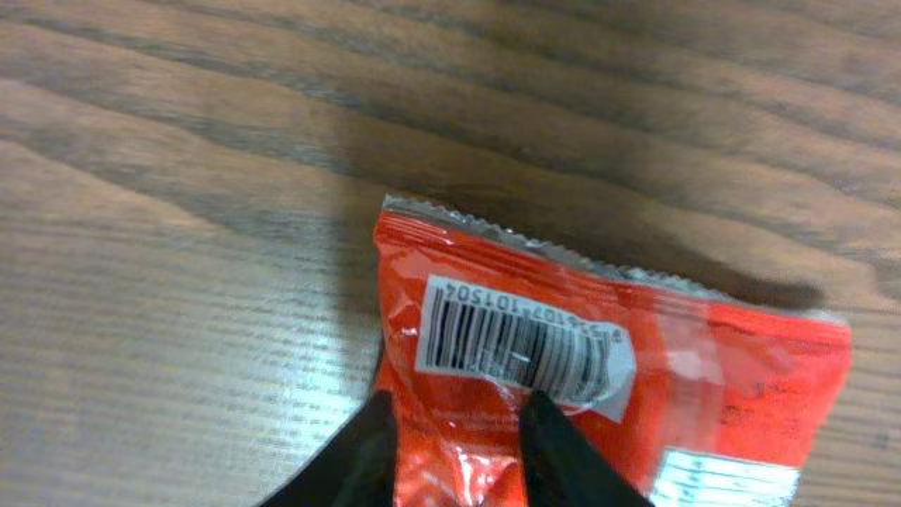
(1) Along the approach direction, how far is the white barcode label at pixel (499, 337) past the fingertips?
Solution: 0.7 cm
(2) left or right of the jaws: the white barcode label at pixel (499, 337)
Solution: right
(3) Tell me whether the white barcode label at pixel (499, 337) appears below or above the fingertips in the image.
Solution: above
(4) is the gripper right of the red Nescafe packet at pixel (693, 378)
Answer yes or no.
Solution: no
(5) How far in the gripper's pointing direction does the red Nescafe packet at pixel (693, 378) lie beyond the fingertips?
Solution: 0.9 cm
